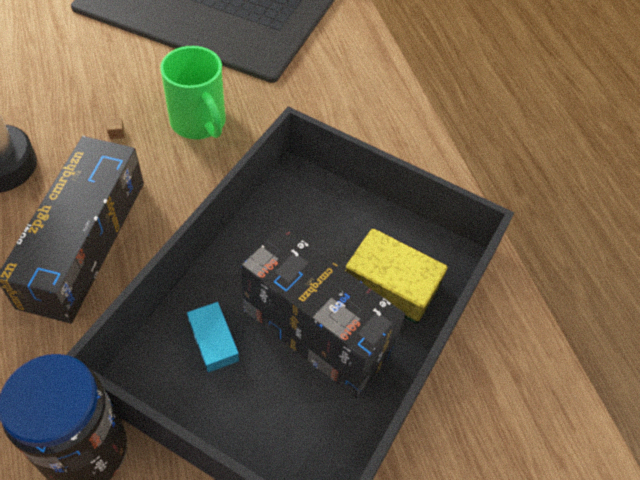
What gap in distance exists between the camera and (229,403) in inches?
27.79

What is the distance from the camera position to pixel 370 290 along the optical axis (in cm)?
67.9

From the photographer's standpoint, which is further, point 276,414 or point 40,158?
point 40,158

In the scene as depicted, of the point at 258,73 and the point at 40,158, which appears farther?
the point at 258,73

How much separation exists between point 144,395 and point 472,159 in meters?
1.582

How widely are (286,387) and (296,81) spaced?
46.2 cm

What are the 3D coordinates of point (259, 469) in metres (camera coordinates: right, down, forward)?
(-0.059, 0.223, 0.670)

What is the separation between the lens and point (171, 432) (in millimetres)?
617

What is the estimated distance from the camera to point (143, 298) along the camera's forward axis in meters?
0.721

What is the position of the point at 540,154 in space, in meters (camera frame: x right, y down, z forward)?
(0.677, -0.263, 2.122)

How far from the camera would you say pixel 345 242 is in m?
0.827

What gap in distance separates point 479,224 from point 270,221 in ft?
0.815

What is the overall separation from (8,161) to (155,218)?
18.7 centimetres

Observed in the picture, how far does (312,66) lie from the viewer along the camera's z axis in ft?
3.287

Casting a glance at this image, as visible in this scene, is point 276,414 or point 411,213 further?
point 411,213

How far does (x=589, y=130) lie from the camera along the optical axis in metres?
2.193

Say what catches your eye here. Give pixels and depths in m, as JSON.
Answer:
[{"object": "mug", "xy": [196, 99], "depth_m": 0.852}, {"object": "sponge", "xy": [397, 273], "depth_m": 0.758}]

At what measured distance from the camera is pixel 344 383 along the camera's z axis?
2.327 feet
